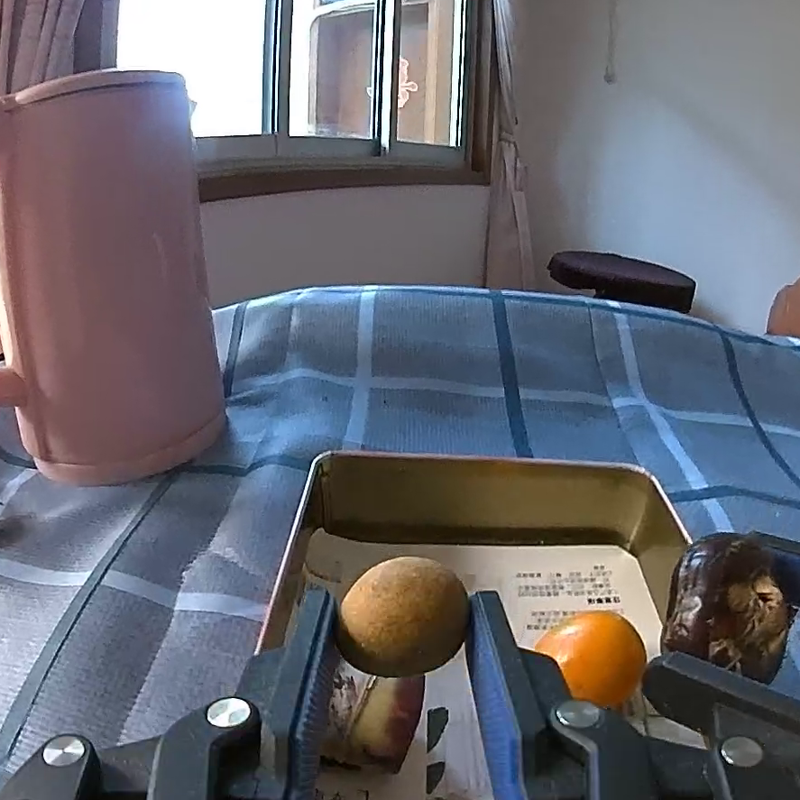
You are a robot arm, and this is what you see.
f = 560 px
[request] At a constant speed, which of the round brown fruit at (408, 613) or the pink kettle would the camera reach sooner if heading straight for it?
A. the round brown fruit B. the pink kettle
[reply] A
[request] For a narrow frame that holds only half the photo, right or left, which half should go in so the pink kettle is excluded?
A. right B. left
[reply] A
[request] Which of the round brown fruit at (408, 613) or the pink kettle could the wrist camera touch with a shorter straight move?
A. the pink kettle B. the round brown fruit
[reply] B
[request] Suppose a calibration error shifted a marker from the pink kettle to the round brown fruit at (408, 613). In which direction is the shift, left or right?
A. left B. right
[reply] B
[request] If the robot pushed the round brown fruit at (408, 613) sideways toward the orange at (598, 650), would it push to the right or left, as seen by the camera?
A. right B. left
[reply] A
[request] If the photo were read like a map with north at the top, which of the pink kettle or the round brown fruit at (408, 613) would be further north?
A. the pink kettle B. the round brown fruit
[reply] A
